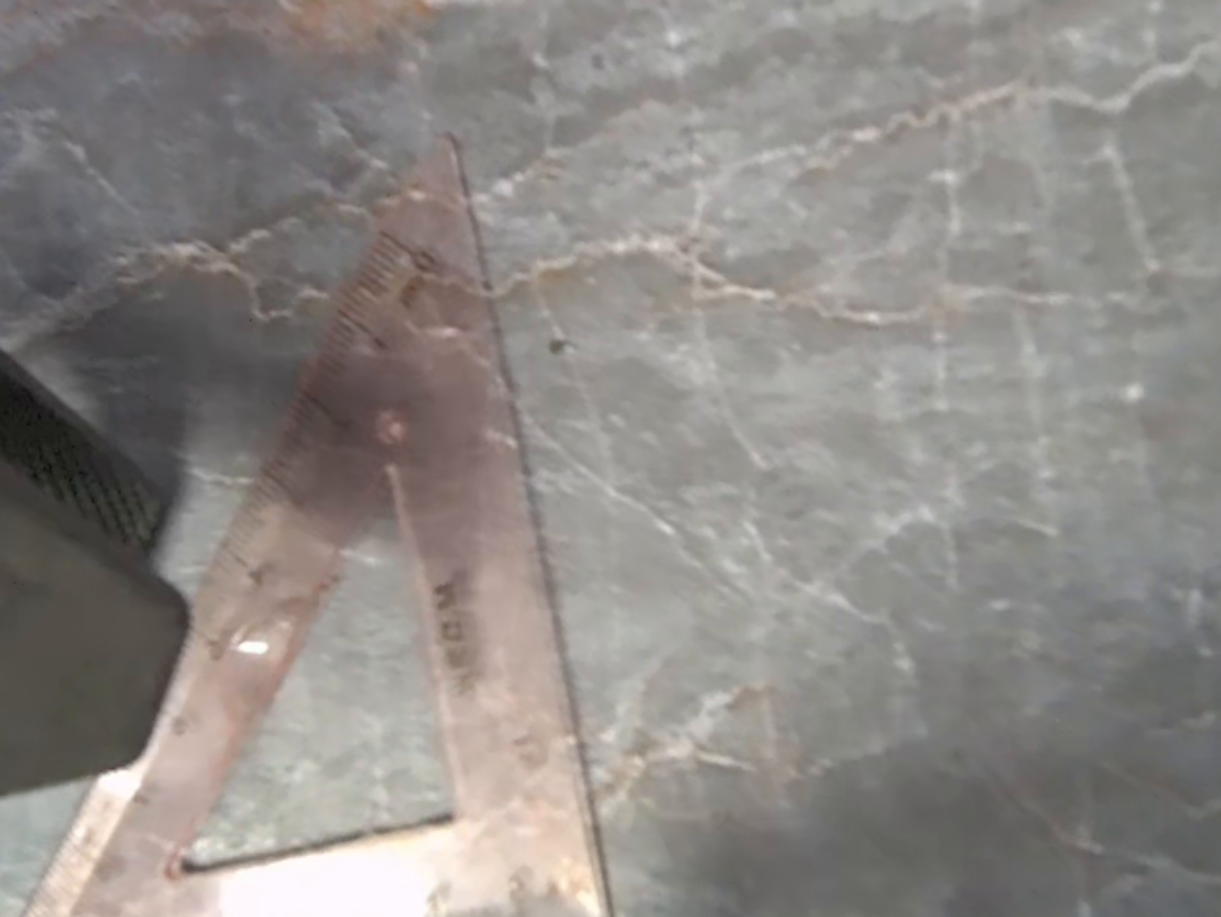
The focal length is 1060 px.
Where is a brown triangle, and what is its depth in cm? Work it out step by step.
Position in the image: (460, 611)
Edges: (200, 584), (589, 784)
Apparent span = sqrt((589 - 200)^2 + (784 - 584)^2) = 437 px
True span: about 5.4 cm
Depth = focal length * true span / apparent span = 1060 * 5.4 / 437 = 13.1 cm
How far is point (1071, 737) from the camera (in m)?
0.106
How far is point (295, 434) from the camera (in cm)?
12.9
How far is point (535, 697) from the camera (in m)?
0.120
